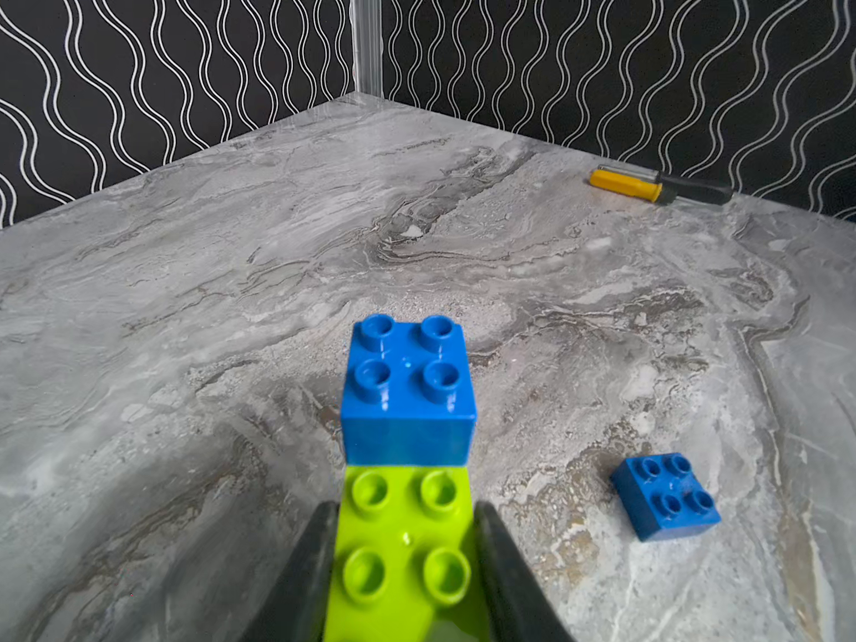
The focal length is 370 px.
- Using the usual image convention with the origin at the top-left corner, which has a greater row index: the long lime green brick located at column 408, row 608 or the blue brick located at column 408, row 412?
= the long lime green brick
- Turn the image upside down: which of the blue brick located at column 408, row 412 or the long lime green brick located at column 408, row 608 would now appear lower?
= the blue brick
